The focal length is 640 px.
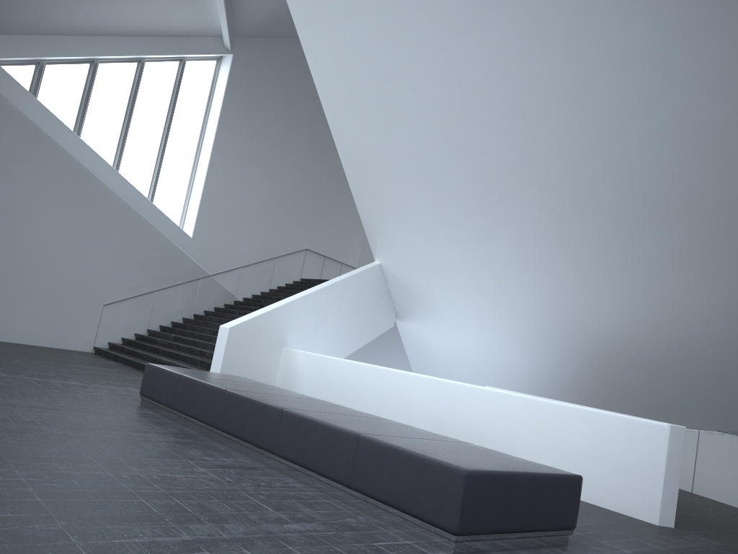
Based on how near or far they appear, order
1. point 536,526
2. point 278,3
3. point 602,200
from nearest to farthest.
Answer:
point 536,526 < point 602,200 < point 278,3

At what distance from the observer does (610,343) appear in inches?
441

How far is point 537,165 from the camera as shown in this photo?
32.1 ft

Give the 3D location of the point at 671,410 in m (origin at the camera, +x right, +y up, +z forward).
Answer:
(5.24, -2.32, 11.07)

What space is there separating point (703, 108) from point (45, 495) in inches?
286

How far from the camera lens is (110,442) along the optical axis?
5.82m

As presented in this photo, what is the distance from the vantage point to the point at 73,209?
52.3 ft

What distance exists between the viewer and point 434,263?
47.6ft

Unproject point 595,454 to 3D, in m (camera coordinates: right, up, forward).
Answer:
(2.69, -2.10, 7.59)

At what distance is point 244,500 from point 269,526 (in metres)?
0.59

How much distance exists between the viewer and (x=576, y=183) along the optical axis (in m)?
9.38

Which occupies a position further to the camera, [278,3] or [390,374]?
[278,3]

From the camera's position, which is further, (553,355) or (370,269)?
(370,269)

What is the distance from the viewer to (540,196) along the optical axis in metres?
10.2

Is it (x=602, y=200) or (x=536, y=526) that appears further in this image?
(x=602, y=200)

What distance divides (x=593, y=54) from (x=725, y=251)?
298 cm

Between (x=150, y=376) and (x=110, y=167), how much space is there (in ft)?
32.6

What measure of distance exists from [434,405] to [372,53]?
20.2ft

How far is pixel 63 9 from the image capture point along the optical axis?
568 inches

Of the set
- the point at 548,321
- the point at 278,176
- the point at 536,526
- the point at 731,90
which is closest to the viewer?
the point at 536,526

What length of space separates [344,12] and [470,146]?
3.23 meters

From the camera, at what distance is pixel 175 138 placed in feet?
62.3

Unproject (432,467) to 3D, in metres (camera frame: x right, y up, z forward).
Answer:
(0.45, -1.35, 4.54)
